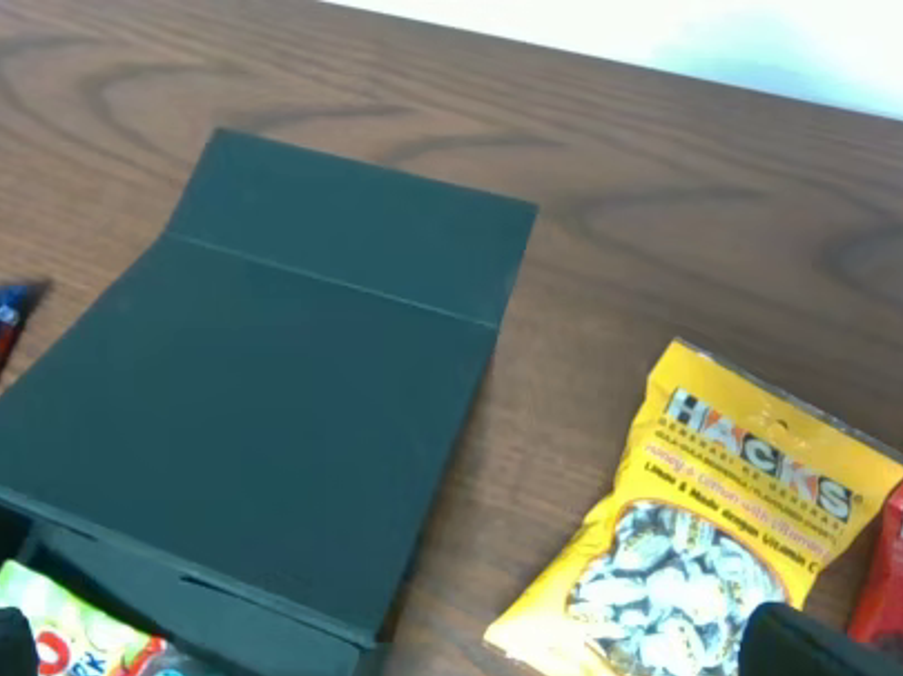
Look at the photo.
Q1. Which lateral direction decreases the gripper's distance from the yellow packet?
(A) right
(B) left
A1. (A) right

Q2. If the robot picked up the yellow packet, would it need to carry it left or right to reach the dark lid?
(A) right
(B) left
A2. (B) left

